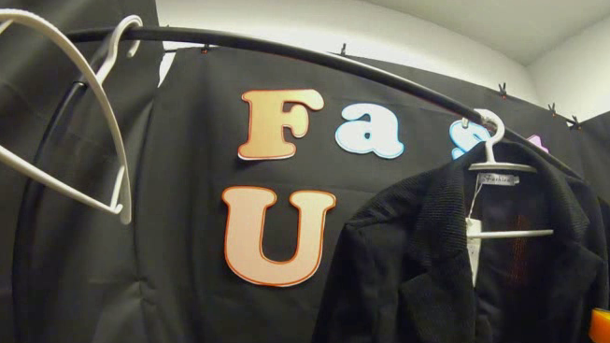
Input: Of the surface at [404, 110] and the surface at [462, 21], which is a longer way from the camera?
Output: The surface at [462, 21]
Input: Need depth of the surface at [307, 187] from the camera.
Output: 0.93 m
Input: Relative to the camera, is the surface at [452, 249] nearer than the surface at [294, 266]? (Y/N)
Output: Y
